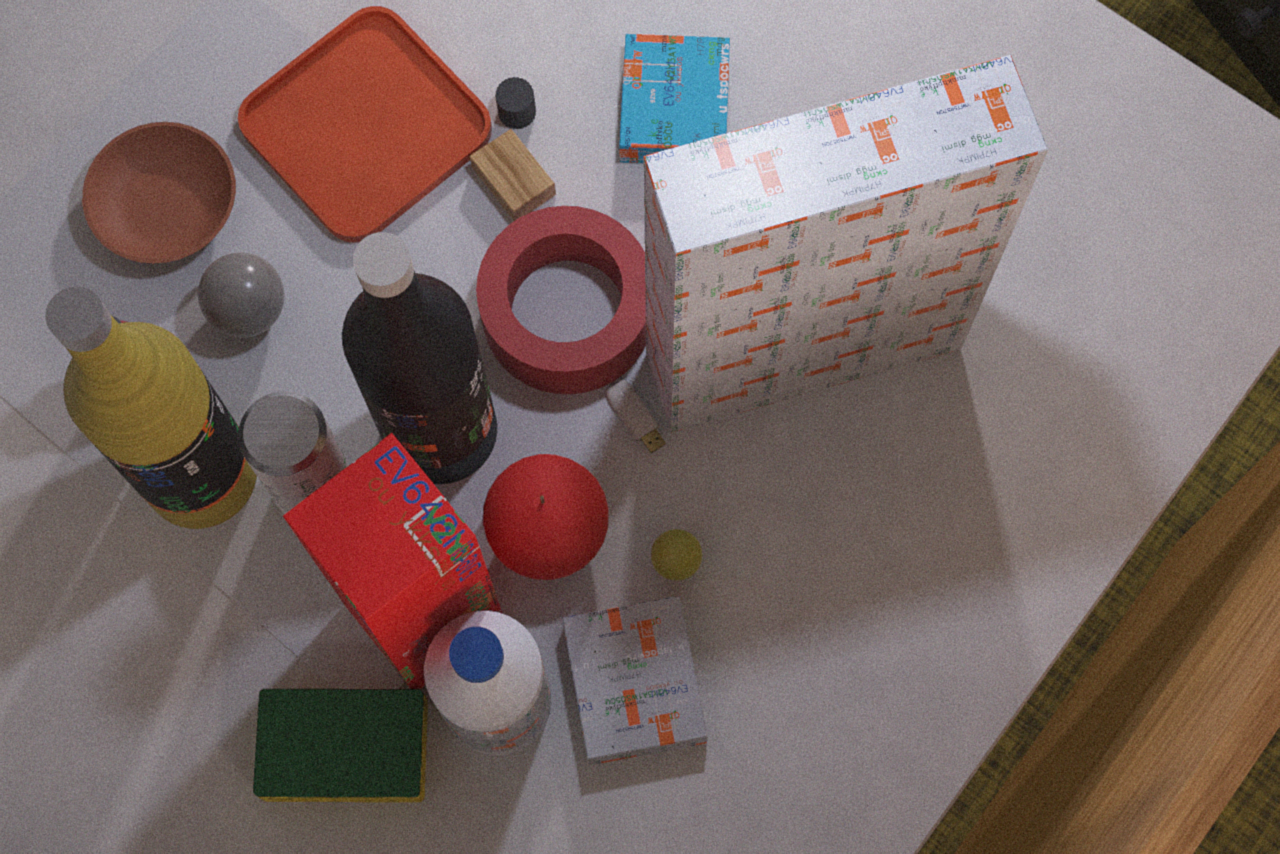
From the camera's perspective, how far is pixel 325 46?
141.5cm

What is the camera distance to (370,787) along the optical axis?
4.053 feet

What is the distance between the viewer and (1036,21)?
1.42m

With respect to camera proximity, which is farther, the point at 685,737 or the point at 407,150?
the point at 407,150

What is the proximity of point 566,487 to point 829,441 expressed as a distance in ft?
0.63

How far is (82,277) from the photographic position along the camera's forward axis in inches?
53.93

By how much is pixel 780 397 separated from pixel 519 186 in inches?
9.01

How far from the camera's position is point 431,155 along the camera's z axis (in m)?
1.39

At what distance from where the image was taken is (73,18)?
1.43 m

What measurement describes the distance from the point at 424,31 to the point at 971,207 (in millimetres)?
493

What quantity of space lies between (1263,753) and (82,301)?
1489mm

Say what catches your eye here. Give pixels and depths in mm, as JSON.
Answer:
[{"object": "can", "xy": [289, 447], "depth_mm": 1193}, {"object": "ball", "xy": [241, 295], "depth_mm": 1307}]

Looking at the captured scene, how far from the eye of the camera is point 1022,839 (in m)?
1.52

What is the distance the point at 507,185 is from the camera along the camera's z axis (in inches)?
53.79

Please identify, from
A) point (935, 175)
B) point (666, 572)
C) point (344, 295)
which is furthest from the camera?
point (344, 295)

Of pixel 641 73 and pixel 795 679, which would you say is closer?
pixel 795 679

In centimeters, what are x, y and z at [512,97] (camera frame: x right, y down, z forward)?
(-8.7, -22.6, 137.8)

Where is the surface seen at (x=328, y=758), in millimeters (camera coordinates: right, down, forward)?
(-192, 204, 1241)
